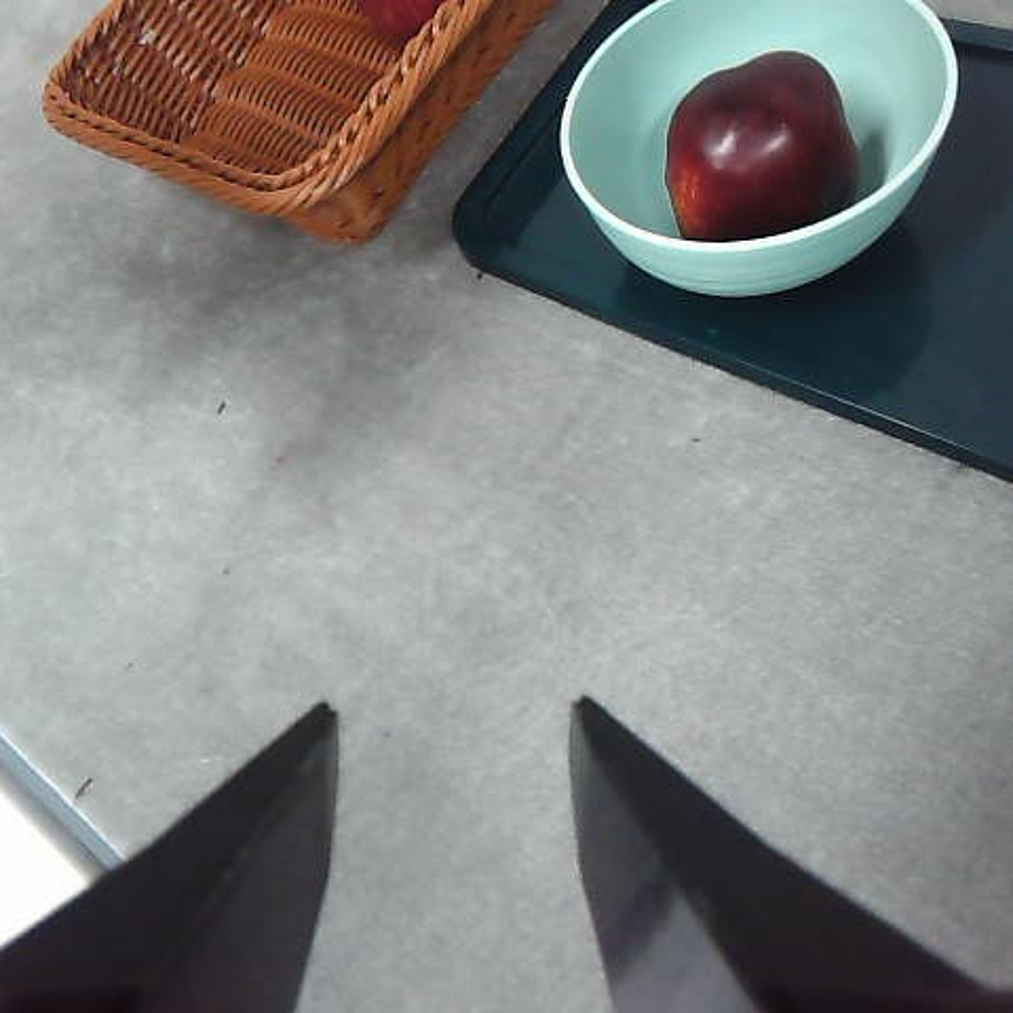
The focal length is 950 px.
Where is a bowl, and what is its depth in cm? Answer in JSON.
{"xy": [885, 51], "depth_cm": 31.2}
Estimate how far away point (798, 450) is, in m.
0.310
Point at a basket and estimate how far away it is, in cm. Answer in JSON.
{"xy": [275, 106], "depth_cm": 46.6}
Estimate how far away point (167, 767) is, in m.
0.336
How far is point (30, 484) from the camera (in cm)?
41.9
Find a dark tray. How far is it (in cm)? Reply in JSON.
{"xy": [961, 338], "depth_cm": 30.4}
